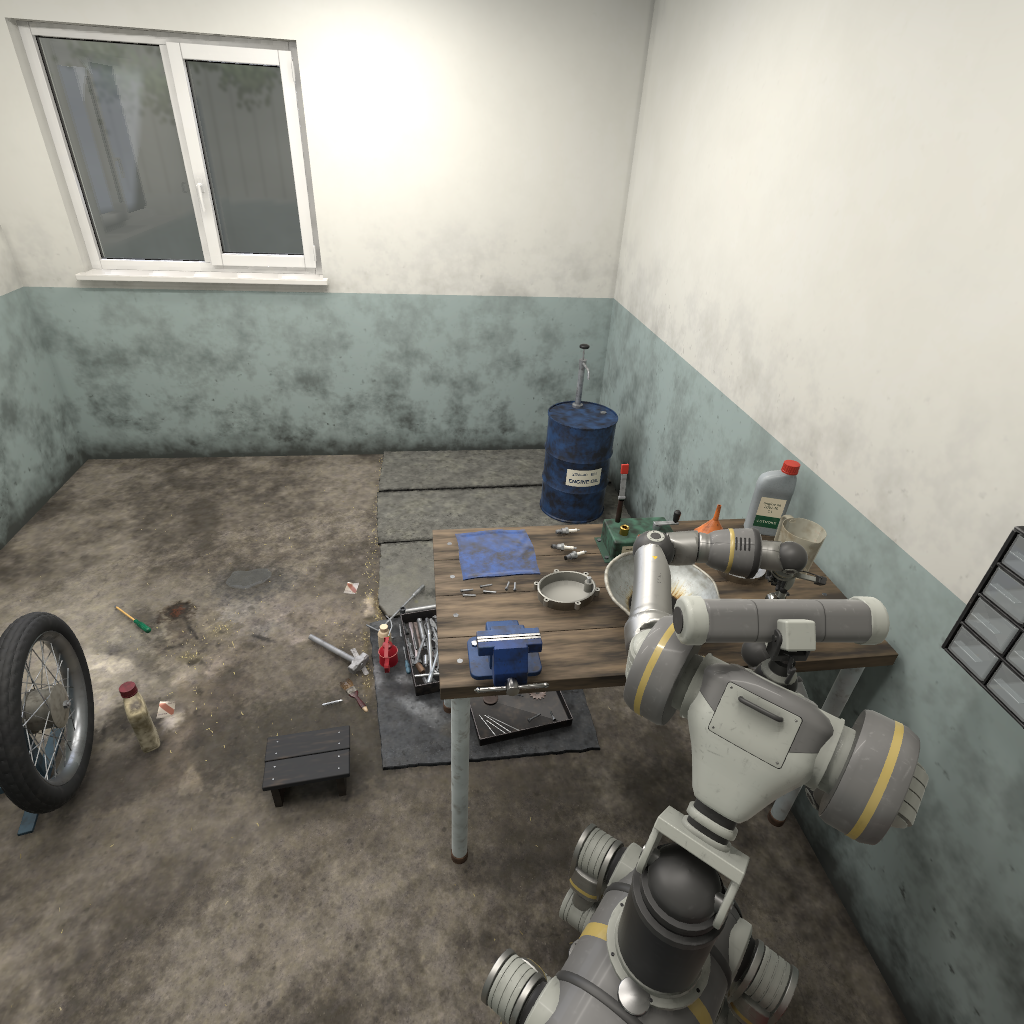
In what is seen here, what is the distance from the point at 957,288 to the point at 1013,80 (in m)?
0.391

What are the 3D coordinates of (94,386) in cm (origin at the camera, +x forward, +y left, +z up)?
(355.1, 248.3, 74.6)

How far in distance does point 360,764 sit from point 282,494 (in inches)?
76.90

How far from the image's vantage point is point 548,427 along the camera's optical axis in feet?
10.700

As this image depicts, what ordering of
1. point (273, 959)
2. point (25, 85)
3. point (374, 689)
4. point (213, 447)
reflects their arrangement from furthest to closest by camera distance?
point (213, 447) → point (25, 85) → point (374, 689) → point (273, 959)

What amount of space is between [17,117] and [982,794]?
4477mm

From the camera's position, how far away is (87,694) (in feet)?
6.860

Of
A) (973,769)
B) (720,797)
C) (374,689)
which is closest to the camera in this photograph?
(720,797)

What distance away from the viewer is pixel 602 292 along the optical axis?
3666mm

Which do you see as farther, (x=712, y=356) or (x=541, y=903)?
(x=712, y=356)

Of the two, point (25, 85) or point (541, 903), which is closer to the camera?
point (541, 903)

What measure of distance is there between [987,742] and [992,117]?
1.327 meters

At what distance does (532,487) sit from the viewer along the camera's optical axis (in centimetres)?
373.8

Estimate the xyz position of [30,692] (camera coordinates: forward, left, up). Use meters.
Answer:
(1.835, 1.480, -0.555)

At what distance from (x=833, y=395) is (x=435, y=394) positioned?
8.518 ft

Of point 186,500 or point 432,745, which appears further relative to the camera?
point 186,500

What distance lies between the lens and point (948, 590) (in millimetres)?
1387

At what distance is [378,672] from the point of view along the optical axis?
2.425 meters

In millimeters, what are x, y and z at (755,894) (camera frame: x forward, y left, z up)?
(1794, -732, -1150)

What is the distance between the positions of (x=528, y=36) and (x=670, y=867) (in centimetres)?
352.4

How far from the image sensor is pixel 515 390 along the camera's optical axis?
393.3 cm

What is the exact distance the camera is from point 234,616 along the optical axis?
2.672 meters

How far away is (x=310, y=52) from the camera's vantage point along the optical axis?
285.8 centimetres
